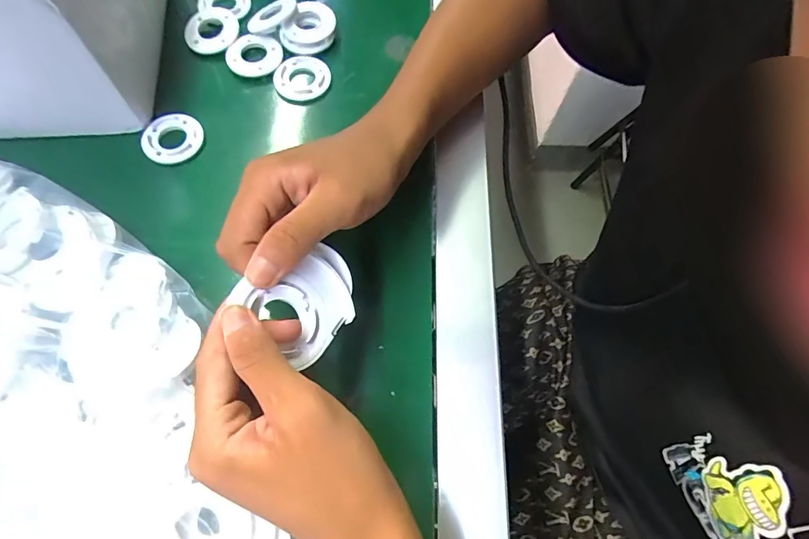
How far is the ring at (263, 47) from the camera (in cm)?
34.4
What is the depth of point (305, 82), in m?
0.34
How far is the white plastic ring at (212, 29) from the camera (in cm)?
34.1
